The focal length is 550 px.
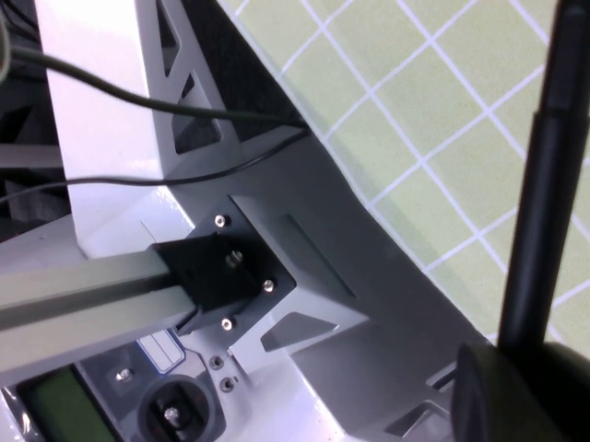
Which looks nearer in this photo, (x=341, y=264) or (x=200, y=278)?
(x=200, y=278)

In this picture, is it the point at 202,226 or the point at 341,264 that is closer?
the point at 202,226

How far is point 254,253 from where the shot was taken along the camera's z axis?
0.323m

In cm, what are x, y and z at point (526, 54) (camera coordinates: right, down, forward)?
(10.7, -7.7, 25.1)

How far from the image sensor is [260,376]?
43.4 centimetres

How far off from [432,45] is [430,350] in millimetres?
340

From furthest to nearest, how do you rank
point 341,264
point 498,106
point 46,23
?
point 341,264 > point 46,23 > point 498,106

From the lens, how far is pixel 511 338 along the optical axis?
10.1 cm

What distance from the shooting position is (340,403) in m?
0.430

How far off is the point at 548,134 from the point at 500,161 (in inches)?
7.33

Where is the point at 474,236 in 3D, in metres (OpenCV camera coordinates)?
(0.091, 0.005, 0.271)

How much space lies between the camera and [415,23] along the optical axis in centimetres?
26.8

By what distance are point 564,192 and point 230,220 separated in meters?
0.252

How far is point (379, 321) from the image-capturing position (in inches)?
20.25

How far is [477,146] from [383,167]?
46 mm

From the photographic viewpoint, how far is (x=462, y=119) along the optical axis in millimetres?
266

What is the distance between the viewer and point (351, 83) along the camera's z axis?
28.5 cm

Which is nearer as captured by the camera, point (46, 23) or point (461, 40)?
point (461, 40)

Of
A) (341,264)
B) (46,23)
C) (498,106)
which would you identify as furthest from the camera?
(341,264)

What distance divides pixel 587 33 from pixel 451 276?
0.209 m

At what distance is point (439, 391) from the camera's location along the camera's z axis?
498 mm

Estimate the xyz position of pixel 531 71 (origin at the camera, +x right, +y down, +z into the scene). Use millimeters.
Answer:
(110, -70, 251)

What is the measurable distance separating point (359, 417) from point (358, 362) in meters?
0.051
